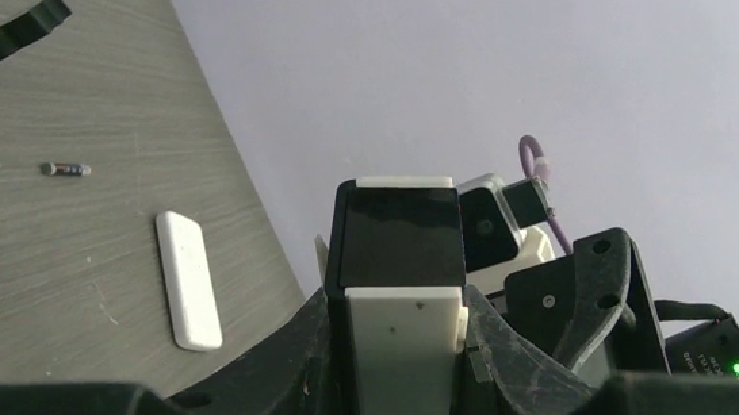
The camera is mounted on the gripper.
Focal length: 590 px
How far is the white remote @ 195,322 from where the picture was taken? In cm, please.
about 52.0 cm
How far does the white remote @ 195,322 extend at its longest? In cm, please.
about 13.6 cm
